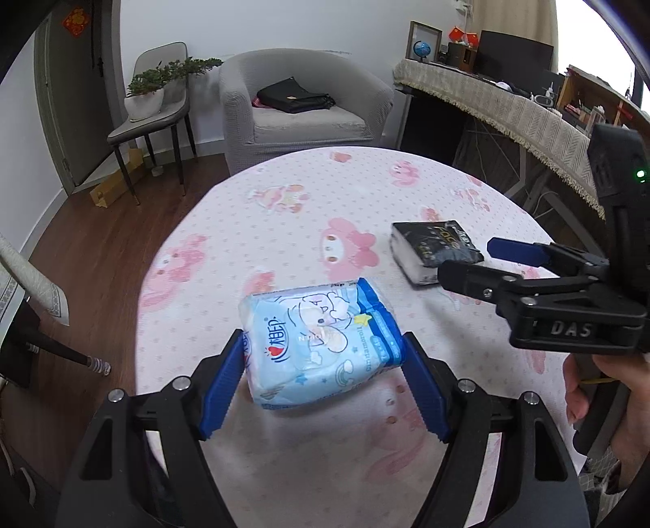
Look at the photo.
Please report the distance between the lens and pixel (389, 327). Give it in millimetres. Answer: 112 mm.
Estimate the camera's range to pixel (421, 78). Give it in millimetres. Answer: 1014 mm.
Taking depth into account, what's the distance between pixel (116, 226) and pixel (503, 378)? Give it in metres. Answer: 1.477 m.
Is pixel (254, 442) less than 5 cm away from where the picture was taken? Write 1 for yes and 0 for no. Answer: 0
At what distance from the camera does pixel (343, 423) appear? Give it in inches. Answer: 4.6 in.
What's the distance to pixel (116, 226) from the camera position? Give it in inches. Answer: 37.3 in.
